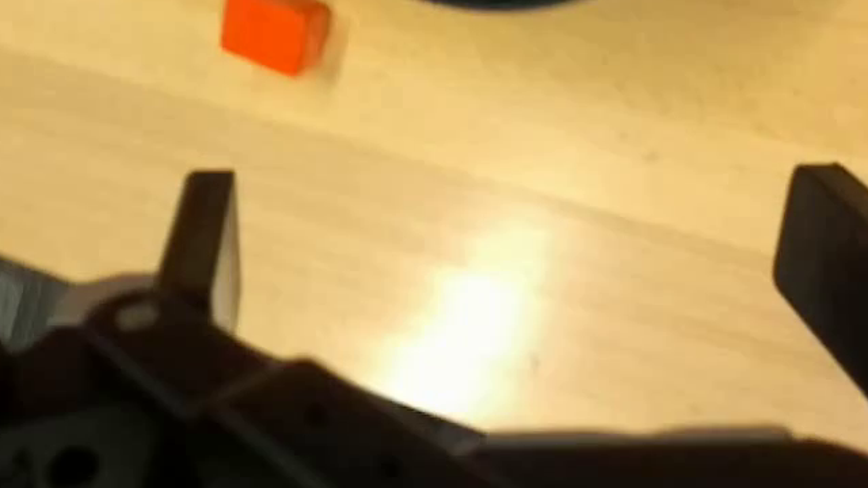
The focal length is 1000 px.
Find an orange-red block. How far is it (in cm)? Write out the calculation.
Location: (278, 22)
Edges: (226, 11), (323, 43)
Size in the image = sqrt((323 - 226)**2 + (43 - 11)**2) = 102 px
True size ~ 4.3 cm
Distance from the camera = focal length * true size / size in the image = 1000 * 4.3 / 102 = 42.2 cm
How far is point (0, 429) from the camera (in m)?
0.097
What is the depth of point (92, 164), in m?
0.503
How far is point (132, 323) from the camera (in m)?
0.111
